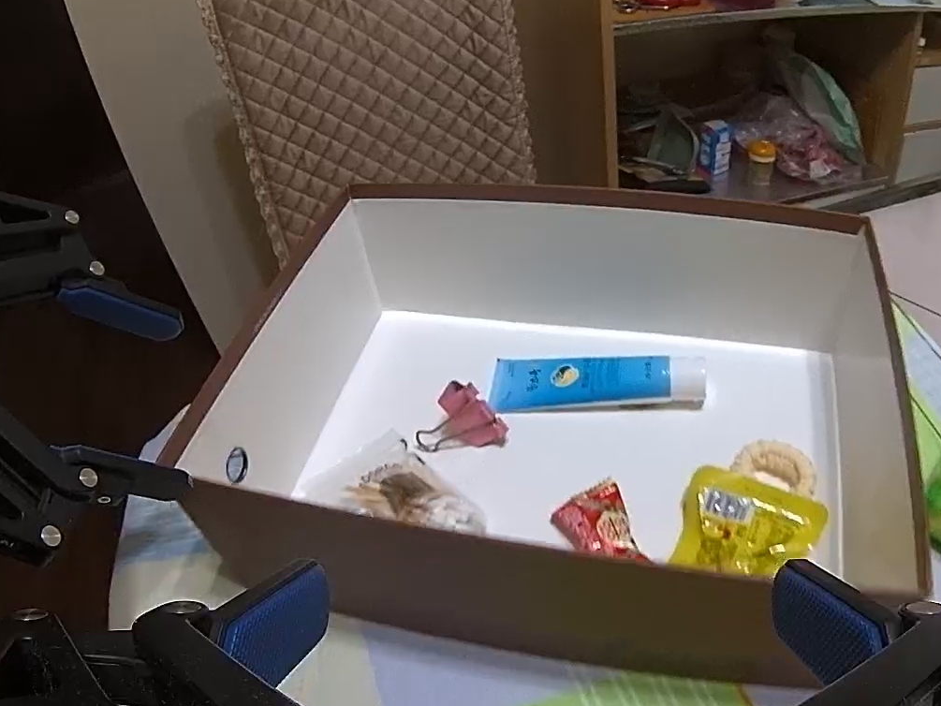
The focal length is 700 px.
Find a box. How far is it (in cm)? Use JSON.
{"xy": [413, 287], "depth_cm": 50.2}
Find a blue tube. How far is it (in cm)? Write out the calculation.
Pixel: (527, 385)
Opposite edges: (492, 386), (704, 377)
Span in the image = √((704 - 492)² + (386 - 377)²) = 212 px
Real span ≈ 13.9 cm
Depth = focal length · real span / span in the image = 700 · 13.9 / 212 = 45.9 cm
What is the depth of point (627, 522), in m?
0.375
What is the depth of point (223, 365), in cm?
34.5
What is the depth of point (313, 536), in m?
0.293
